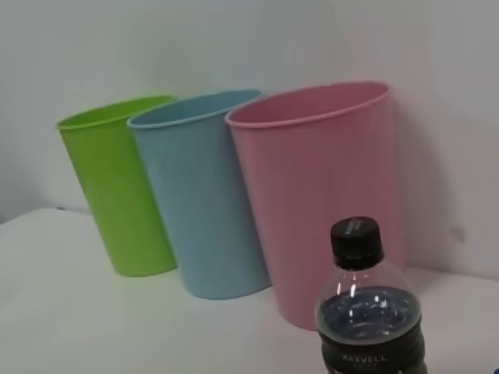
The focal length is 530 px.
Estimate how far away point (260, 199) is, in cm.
50.4
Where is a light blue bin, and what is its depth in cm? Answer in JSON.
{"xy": [207, 189], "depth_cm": 57.9}
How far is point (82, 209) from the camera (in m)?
1.069
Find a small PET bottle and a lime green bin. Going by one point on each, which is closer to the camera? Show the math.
Small PET bottle: at (371, 370), depth ~ 32.7 cm
Lime green bin: at (116, 180), depth ~ 68.0 cm
Compare the depths: 32.7 < 68.0
Closer to the camera: small PET bottle
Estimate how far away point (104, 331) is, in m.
0.628
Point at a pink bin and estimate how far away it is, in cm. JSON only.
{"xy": [324, 198], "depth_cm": 47.6}
